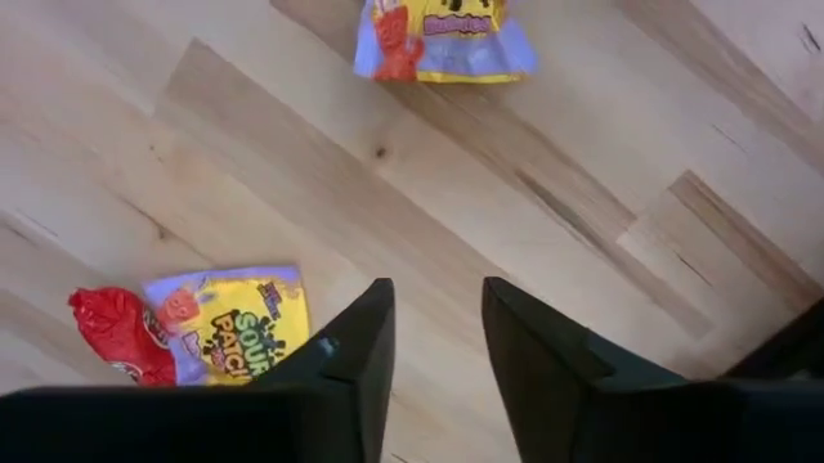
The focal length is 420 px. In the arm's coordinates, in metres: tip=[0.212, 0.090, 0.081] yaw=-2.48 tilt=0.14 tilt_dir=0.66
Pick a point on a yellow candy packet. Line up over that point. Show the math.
Yellow candy packet: pixel (233, 313)
Going straight down, the gripper lands at: (461, 198)
Offset right in the image ≈ -0.114 m
Offset up in the image ≈ -0.061 m
Image right, in the arm's axes = (cos(yaw), sin(yaw)) = (cos(-2.48), sin(-2.48)) = (-0.789, -0.614)
Image up, in the arm's axes = (-sin(yaw), cos(yaw)) = (0.614, -0.789)
Move = offset right × image right + offset up × image up = -0.114 × (-0.789, -0.614) + (-0.061) × (0.614, -0.789) = (0.052, 0.118) m
Goal = tip + move = (0.212, 0.090) + (0.052, 0.118) = (0.264, 0.208) m
Distance to move = √(0.052² + 0.118²) = 0.129 m
Lined up before moving (within 0.02 m)? 0.129 ≥ 0.02, so no
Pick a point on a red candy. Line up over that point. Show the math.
Red candy: pixel (124, 335)
Going straight down, the gripper lands at: (461, 198)
Offset right in the image ≈ -0.163 m
Offset up in the image ≈ -0.067 m
Image right, in the arm's axes = (cos(yaw), sin(yaw)) = (cos(-2.48), sin(-2.48)) = (-0.789, -0.614)
Image up, in the arm's axes = (-sin(yaw), cos(yaw)) = (0.614, -0.789)
Move = offset right × image right + offset up × image up = -0.163 × (-0.789, -0.614) + (-0.067) × (0.614, -0.789) = (0.087, 0.153) m
Goal = tip + move = (0.212, 0.090) + (0.087, 0.153) = (0.299, 0.243) m
Distance to move = √(0.087² + 0.153²) = 0.176 m
Lined up before moving (within 0.02 m)? 0.176 ≥ 0.02, so no
